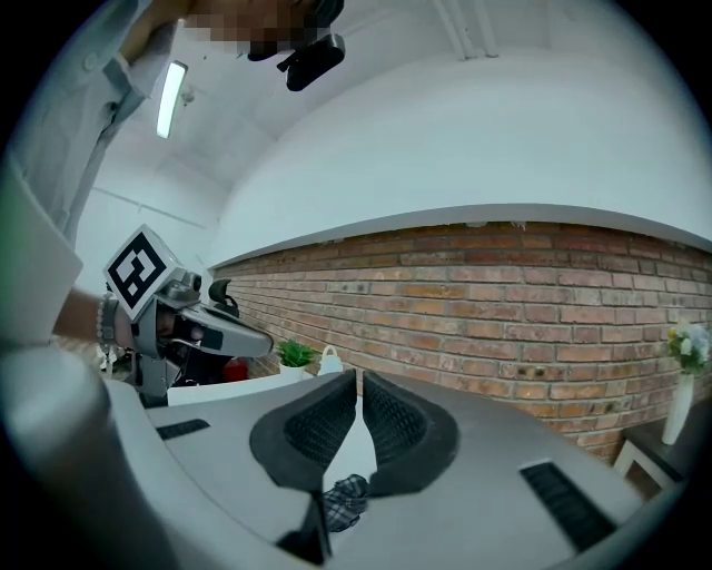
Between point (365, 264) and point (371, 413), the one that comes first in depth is point (371, 413).
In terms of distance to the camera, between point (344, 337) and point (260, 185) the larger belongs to point (260, 185).
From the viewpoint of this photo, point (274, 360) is 1.018 m away.
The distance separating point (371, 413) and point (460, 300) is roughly 0.541 m.
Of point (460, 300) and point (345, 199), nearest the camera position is point (460, 300).
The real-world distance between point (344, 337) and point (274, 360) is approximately 0.637 m.
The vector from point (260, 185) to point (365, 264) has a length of 1.556 m.
